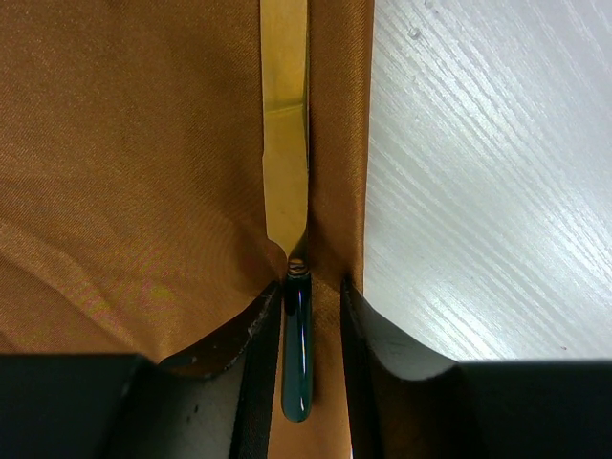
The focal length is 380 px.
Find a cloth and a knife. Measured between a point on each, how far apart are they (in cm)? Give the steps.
Cloth: pixel (137, 248), depth ≈ 13.9 cm
Knife: pixel (283, 18), depth ≈ 10.1 cm
Difference in the image plane ≈ 8.6 cm
Depth difference = 13.9 - 10.1 = 3.8 cm
Straight-line distance = √(difference in the image plane² + depth difference²) = √(8.6² + 3.8²) = 9.4 cm
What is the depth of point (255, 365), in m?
0.088
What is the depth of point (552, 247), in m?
0.143
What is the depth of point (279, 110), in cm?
11.3
